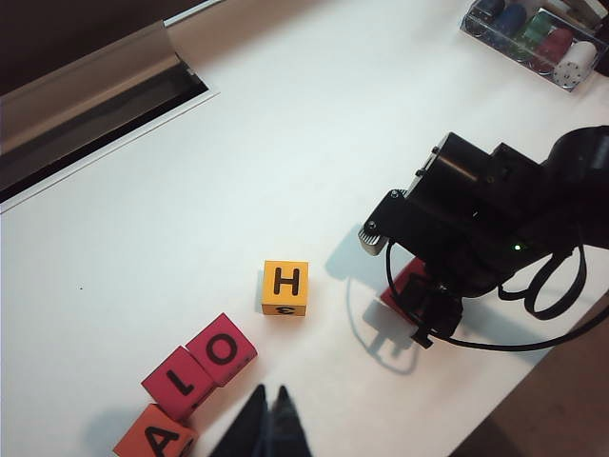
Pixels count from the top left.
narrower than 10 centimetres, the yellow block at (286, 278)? yes
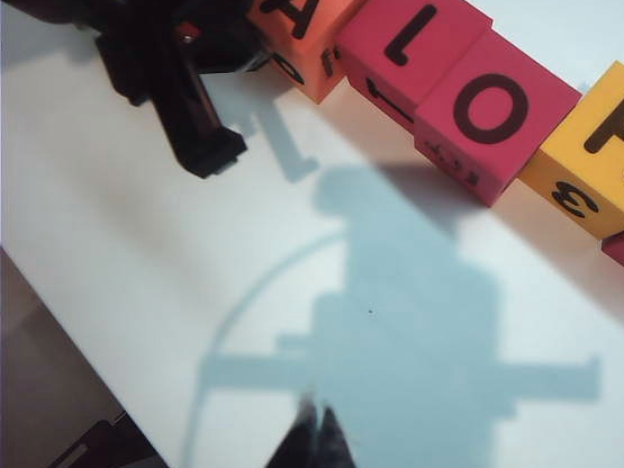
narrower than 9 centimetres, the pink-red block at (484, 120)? yes
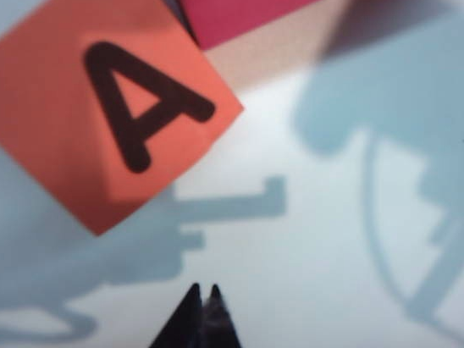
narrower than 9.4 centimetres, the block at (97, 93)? yes
